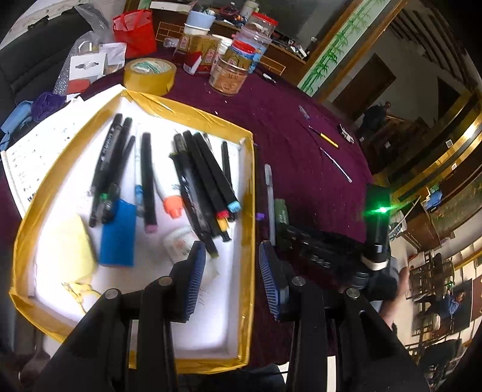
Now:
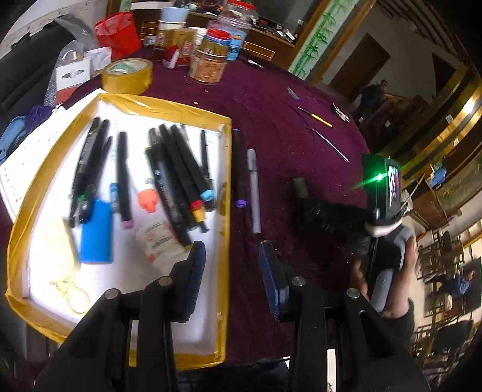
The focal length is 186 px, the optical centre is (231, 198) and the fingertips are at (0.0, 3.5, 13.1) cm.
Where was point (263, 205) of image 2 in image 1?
[277, 219]
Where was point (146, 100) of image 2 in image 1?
[171, 104]
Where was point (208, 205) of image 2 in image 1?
[232, 215]
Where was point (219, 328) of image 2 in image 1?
[242, 334]
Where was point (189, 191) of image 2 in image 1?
[216, 201]
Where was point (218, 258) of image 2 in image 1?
[240, 268]
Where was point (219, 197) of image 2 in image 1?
[241, 209]
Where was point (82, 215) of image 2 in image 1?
[104, 216]
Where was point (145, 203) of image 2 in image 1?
[171, 209]
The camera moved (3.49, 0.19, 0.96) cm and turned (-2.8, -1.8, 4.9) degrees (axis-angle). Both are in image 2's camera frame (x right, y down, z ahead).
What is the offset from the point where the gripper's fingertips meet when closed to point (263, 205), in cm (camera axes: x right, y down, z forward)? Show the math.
Same point in image 1: (277, 219)
Lens distortion: too large to triangulate
Depth ≈ 25.9 cm
Right of the camera = (x − centre x) × depth ÷ focal length = (263 − 231) × 25.9 ÷ 186 = 4.5 cm
Down from the camera = (y − centre y) × depth ÷ focal length = (205 − 198) × 25.9 ÷ 186 = 1.0 cm
Offset = (right, down, depth) − fingertips = (4.5, 1.0, 25.9) − (0.0, 3.5, 13.1) = (4.5, -2.5, 12.8) cm
Between the fingers? no
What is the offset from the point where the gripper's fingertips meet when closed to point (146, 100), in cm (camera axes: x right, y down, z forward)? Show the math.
Same point in image 1: (171, 104)
Lens distortion: too large to triangulate
Depth ≈ 23.3 cm
Right of the camera ≈ -12.9 cm
Down from the camera ≈ -14.8 cm
Offset = (right, down, depth) − fingertips = (-12.9, -14.8, 23.3) − (0.0, 3.5, 13.1) = (-12.9, -18.3, 10.2) cm
Between the fingers? no
